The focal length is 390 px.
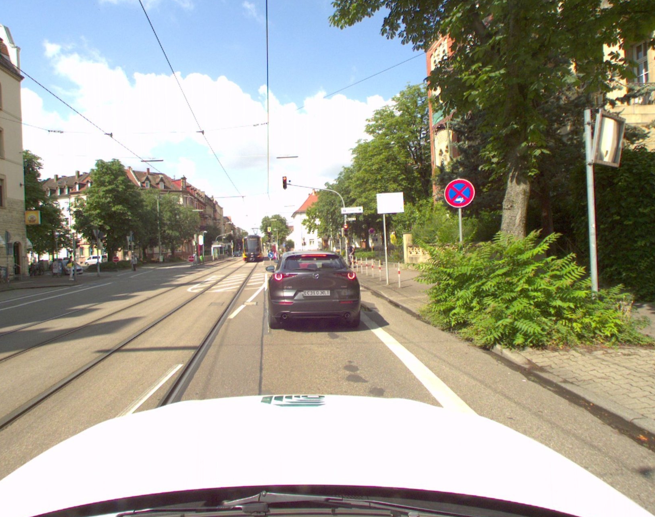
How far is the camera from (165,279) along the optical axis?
78.9 feet

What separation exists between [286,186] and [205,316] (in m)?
18.6

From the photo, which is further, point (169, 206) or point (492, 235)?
point (169, 206)

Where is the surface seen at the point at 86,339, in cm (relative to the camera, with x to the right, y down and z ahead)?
(-451, 149, 686)

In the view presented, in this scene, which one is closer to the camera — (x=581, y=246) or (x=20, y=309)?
(x=581, y=246)

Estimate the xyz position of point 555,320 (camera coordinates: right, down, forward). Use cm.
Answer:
(331, 89, 623)

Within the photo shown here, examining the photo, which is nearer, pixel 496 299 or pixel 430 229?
pixel 496 299

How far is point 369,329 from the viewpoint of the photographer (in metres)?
7.74

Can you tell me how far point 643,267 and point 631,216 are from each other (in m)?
1.11

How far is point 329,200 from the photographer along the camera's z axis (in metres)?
46.8

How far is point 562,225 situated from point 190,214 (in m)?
63.5

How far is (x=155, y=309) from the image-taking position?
10.5 metres

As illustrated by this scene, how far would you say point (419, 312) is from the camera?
31.0ft

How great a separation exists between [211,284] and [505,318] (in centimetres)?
1462

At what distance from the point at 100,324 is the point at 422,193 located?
31379mm

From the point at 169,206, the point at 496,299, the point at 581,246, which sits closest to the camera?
the point at 496,299

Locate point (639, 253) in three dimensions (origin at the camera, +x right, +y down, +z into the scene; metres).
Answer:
(6.28, -0.11, 8.71)

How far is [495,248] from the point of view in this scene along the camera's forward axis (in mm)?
6612

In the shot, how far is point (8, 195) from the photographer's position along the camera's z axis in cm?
2544

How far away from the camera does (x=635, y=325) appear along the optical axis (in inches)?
238

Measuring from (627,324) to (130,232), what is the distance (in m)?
48.5

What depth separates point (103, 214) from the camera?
4231 cm

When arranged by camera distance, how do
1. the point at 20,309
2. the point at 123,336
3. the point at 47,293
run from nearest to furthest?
the point at 123,336 → the point at 20,309 → the point at 47,293
